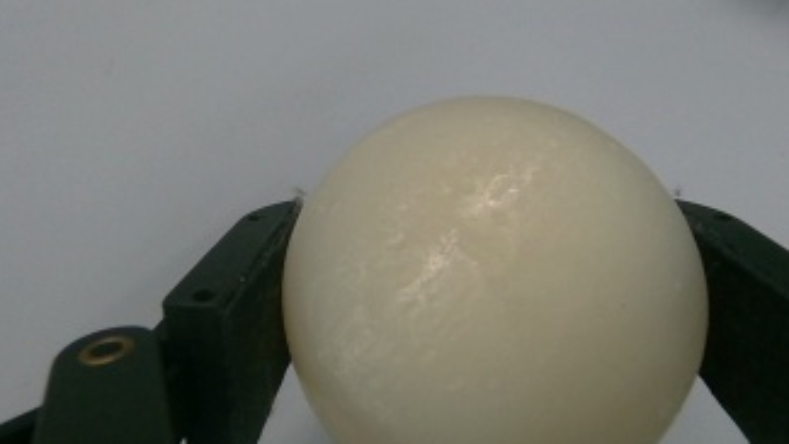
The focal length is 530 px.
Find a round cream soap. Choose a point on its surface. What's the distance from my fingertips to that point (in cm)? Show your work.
Where the fingertips would meet: pixel (470, 239), depth ≈ 11.4 cm
Round cream soap: pixel (494, 294), depth ≈ 6.8 cm
Forward = object depth - fingertip depth = 6.8 - 11.4 = -4.6 cm
Right of the fingertips ≈ -0.1 cm
Down from the fingertips ≈ 0.4 cm
Straight-line distance = √(forward² + right² + down²) = √((-4.6)² + (-0.1)² + 0.4²) = 4.6 cm
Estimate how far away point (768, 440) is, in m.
0.072
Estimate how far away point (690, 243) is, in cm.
7.9
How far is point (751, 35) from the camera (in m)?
0.218
